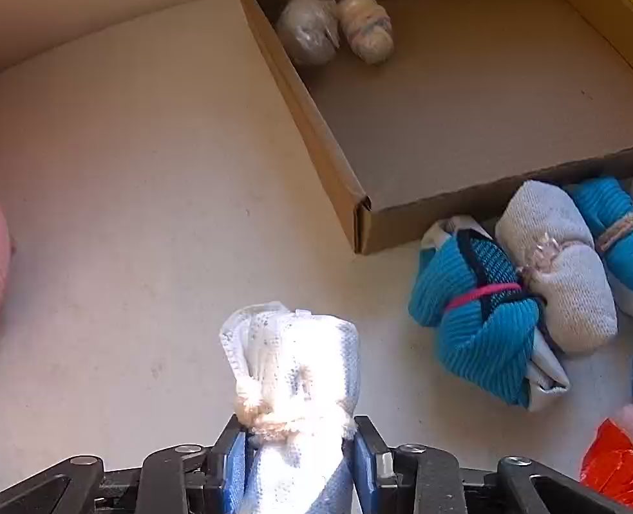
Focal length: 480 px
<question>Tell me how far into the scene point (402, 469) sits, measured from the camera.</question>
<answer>Roughly 104 mm from the viewpoint.</answer>
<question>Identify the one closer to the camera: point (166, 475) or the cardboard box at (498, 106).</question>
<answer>Point (166, 475) is nearer.</answer>
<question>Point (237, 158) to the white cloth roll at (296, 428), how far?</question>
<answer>About 223 mm apart.</answer>
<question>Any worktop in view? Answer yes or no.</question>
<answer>yes</answer>
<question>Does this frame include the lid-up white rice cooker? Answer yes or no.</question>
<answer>no</answer>
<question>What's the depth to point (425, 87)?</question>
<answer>Roughly 338 mm from the viewpoint.</answer>
